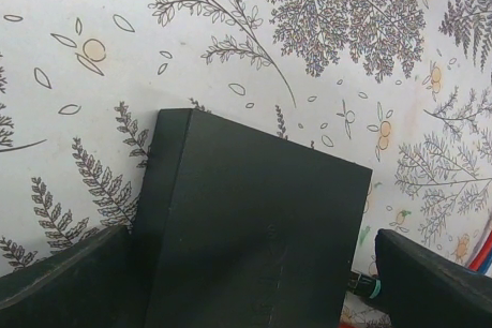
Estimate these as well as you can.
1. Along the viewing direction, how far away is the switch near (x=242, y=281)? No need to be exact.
0.16 m
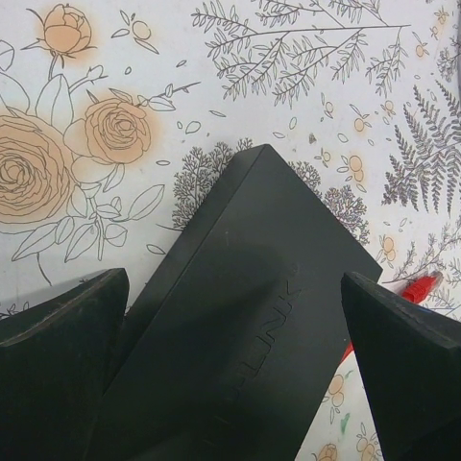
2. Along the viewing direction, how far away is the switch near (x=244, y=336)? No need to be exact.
0.15 m
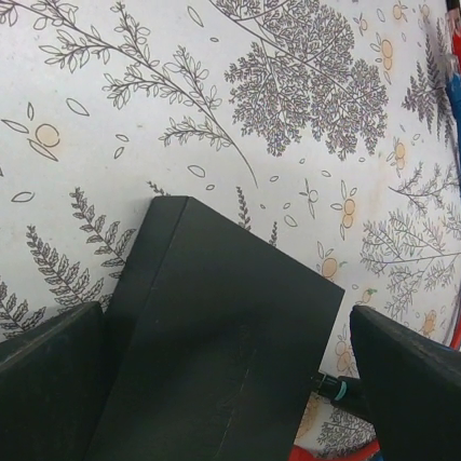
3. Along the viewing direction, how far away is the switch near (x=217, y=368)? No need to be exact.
0.16 m
